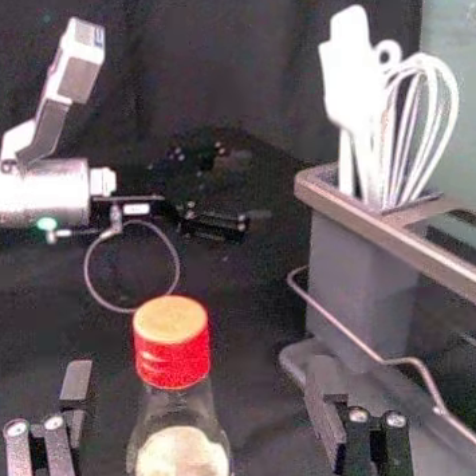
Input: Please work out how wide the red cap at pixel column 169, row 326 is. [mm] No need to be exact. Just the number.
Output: 29
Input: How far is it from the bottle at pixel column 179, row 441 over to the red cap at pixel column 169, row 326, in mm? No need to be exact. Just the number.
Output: 51
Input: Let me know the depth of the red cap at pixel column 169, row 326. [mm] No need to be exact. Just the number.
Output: 203
